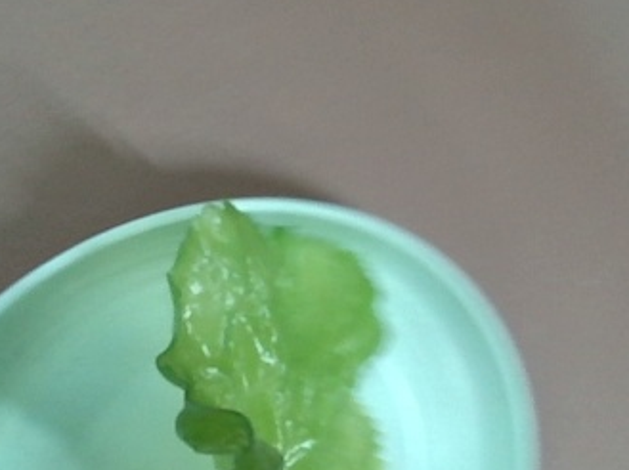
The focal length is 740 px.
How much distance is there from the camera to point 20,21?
185 mm

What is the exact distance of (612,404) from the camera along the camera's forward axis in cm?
29.1

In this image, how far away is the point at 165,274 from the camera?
0.195m

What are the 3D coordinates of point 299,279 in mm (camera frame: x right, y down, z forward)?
(-3, 11, 173)

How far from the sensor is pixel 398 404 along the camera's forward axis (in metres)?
0.234

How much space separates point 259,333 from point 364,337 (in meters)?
0.041

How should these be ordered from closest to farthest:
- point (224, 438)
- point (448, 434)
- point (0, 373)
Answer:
point (224, 438) → point (0, 373) → point (448, 434)

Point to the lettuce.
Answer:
(274, 383)

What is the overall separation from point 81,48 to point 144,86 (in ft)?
0.059

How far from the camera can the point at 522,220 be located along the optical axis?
26.0 cm

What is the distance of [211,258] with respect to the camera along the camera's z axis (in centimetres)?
15.2

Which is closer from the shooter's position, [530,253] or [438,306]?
[438,306]

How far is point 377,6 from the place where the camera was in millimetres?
226

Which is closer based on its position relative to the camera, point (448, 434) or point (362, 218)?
point (362, 218)

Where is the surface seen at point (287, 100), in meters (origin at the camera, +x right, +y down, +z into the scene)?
(-0.008, -0.038, 0.217)

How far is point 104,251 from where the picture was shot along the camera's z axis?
179mm
